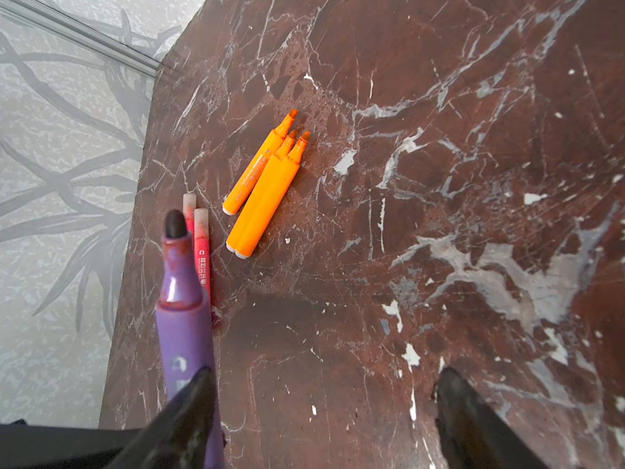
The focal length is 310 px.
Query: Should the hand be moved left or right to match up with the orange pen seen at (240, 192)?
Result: Left.
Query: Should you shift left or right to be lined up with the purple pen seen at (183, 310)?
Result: Left.
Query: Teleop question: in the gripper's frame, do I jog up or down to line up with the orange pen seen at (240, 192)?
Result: Down.
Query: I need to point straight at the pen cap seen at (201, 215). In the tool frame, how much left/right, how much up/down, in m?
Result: Left: 0.136m; down: 0.084m.
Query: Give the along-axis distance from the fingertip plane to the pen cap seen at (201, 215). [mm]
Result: 255mm.
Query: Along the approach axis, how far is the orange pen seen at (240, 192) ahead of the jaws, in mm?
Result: 213mm.
